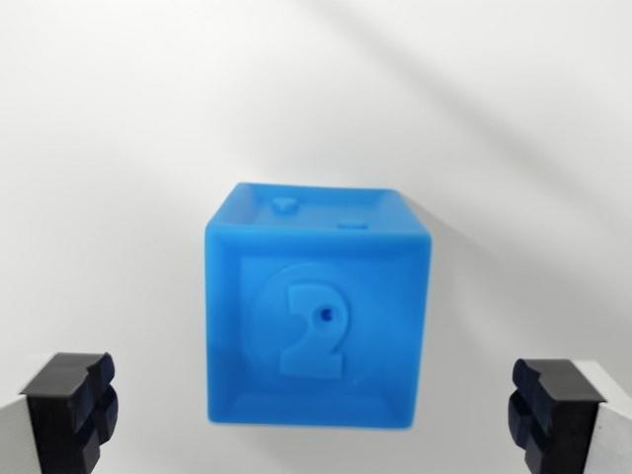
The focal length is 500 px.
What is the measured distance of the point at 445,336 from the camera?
18.1 cm

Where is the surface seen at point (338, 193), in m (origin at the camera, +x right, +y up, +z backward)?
(0.005, 0.015, -0.161)

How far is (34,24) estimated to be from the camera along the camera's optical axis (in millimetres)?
152

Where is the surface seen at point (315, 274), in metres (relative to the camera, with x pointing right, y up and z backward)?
(-0.002, -0.008, -0.120)

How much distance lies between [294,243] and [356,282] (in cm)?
1.8

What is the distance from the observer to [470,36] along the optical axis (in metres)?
0.153

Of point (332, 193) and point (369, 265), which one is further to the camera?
point (332, 193)

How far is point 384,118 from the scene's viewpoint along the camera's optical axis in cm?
16.0

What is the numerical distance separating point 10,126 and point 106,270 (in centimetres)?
5.4

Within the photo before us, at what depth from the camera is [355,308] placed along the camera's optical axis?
12.2 centimetres

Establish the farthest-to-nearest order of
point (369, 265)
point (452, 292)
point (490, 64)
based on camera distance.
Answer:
point (452, 292) → point (490, 64) → point (369, 265)

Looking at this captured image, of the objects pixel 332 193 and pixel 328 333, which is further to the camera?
pixel 332 193

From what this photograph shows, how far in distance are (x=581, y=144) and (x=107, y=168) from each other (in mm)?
153

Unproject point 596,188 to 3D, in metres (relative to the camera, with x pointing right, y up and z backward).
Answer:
(0.090, 0.017, -0.166)

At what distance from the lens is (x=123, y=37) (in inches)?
6.01

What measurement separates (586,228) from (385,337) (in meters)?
0.091

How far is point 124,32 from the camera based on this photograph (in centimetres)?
15.2

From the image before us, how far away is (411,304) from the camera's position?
0.121 meters

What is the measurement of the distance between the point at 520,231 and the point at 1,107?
0.568 feet

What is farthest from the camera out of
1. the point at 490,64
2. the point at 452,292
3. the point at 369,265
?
the point at 452,292

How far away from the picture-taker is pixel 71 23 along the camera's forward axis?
0.497ft

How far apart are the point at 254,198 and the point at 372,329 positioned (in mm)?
54

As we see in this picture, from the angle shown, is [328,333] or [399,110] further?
[399,110]
